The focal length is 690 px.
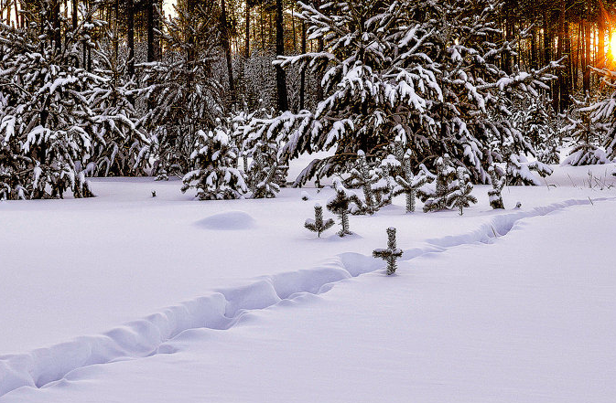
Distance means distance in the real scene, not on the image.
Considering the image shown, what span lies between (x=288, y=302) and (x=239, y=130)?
11130 millimetres

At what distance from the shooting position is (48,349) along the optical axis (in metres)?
4.05

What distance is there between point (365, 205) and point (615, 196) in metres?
6.91

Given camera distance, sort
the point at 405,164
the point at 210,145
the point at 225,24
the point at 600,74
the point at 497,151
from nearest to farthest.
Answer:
the point at 405,164, the point at 210,145, the point at 497,151, the point at 600,74, the point at 225,24

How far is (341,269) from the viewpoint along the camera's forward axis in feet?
22.7

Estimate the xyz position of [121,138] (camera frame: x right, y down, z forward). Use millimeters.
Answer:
(-4926, -1668, 17847)

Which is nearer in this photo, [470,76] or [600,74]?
[470,76]

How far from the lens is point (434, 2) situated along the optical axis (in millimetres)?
16035

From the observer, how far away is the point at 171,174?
1939 centimetres

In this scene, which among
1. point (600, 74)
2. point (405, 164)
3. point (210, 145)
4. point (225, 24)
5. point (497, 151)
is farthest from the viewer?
point (225, 24)

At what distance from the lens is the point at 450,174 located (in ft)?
41.7

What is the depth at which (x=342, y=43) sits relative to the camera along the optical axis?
1439 cm

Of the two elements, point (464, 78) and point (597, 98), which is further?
point (597, 98)

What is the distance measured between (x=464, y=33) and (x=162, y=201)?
887 centimetres

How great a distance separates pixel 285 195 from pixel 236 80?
2094cm

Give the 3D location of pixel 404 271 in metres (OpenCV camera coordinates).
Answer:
(0.97, 0.71, 7.03)

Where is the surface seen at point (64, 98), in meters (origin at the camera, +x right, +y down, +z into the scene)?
(-5.35, -2.27, 14.76)

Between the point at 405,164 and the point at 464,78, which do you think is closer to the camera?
the point at 405,164

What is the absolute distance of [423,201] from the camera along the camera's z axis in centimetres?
1264

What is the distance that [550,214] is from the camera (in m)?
11.9

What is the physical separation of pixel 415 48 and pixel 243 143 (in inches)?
164

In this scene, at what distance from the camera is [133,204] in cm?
1292

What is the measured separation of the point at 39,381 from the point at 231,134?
14724mm
